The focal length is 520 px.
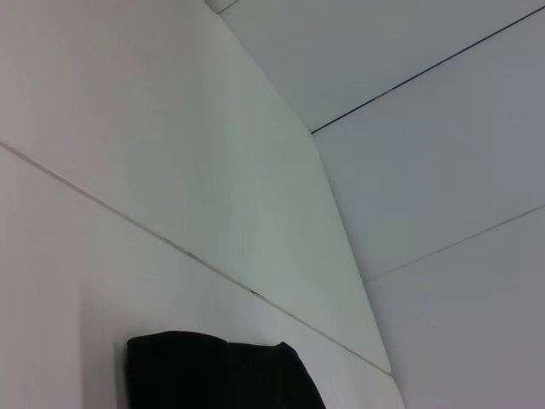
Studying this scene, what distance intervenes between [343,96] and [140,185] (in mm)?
751

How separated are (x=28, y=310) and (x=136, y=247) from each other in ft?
0.387

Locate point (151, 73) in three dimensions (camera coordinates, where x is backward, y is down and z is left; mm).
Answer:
(-550, -141, 122)

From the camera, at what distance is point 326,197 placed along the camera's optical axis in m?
1.037

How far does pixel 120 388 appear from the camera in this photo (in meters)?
0.310

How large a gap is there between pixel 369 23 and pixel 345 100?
0.186 m

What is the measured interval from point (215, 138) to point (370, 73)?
54.3 cm

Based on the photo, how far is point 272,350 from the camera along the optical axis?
19.08 inches

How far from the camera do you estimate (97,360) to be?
30.3 centimetres

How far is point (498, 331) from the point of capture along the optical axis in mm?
838

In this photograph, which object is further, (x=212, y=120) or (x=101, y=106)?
(x=212, y=120)

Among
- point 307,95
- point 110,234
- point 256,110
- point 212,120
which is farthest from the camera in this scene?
point 307,95

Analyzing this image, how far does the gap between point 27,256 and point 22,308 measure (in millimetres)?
32

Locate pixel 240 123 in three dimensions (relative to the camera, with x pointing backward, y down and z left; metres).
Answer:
(-0.748, -0.122, 0.038)

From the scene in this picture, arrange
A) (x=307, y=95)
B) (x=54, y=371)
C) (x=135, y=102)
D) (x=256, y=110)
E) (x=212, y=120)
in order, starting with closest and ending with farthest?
(x=54, y=371) < (x=135, y=102) < (x=212, y=120) < (x=256, y=110) < (x=307, y=95)

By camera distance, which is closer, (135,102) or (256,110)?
(135,102)

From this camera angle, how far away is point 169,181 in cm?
48.0

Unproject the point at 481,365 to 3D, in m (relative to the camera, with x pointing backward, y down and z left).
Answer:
(-0.832, 0.250, -0.341)

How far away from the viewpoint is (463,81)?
1.026 metres

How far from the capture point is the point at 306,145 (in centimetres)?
108.5

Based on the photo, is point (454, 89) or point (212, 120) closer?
point (212, 120)

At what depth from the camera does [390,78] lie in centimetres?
107.9

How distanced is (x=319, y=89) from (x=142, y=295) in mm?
793
